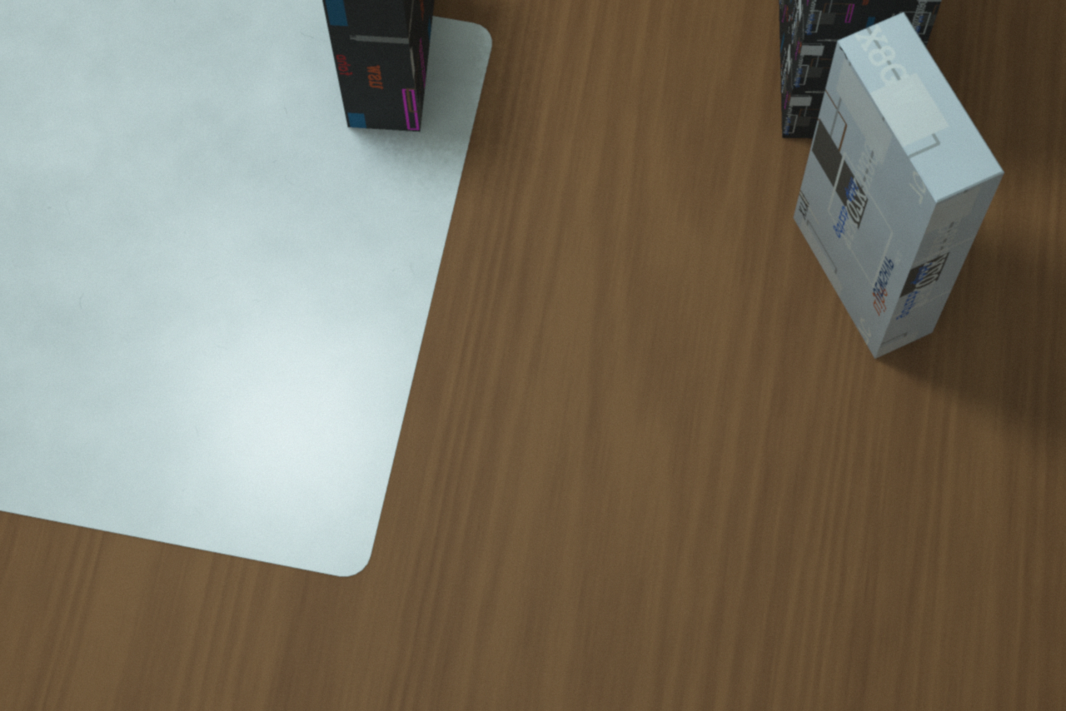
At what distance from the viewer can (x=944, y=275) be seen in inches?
39.55

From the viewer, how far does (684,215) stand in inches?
43.71

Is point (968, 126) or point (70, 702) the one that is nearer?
point (968, 126)

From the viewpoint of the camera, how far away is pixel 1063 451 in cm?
105.9

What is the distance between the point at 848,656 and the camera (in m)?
1.021

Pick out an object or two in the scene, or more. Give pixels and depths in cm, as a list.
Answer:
- box [893, 184]: 94.4 cm

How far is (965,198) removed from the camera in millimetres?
916

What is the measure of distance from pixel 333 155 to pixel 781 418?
28.3 cm

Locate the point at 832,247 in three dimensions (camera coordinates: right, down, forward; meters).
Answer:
(0.155, -0.056, 1.067)

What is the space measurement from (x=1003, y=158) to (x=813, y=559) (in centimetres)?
25.3

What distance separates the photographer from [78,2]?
116.2cm

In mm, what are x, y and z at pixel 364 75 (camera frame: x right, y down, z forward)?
(-88, -146, 1074)

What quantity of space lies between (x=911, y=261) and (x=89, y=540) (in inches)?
17.10

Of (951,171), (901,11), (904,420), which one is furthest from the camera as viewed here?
(904,420)

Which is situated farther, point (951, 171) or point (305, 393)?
point (305, 393)

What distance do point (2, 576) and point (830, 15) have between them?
50.0 cm

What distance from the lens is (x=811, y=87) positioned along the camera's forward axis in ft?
3.518

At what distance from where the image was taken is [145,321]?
3.576 feet
